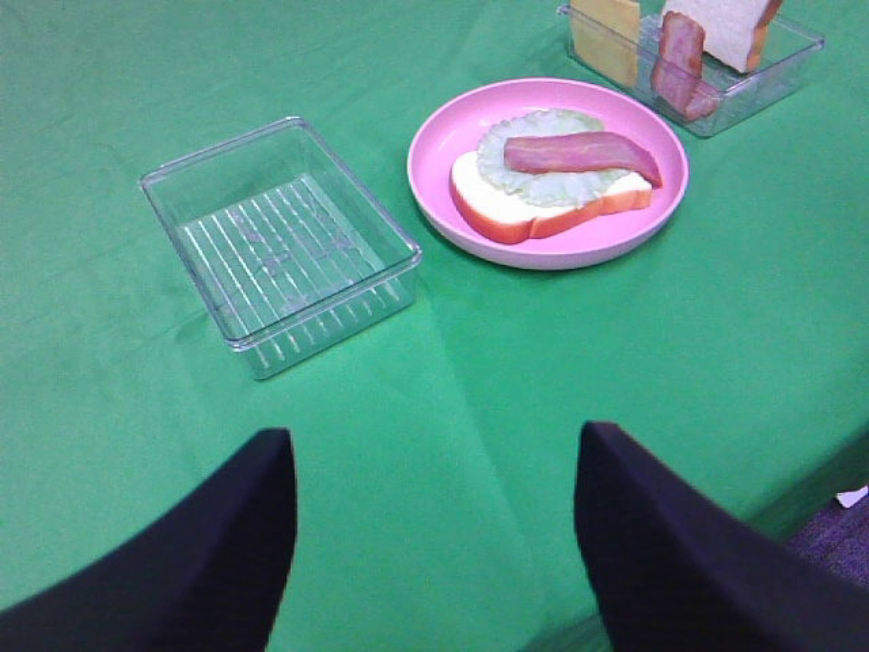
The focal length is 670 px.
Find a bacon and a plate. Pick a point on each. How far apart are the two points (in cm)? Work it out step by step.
Bacon: at (587, 150), depth ≈ 51.8 cm
Plate: at (454, 129), depth ≈ 56.5 cm
Gap across the image ≈ 10.5 cm
Depth gap = 56.5 − 51.8 = 4.7 cm
Straight-line distance = √(gap across the image² + depth gap²) = √(10.5² + 4.7²) = 11.5 cm
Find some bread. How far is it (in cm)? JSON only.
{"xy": [735, 23], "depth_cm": 60.7}
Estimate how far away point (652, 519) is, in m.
0.09
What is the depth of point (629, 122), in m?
0.55
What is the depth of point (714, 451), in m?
0.39
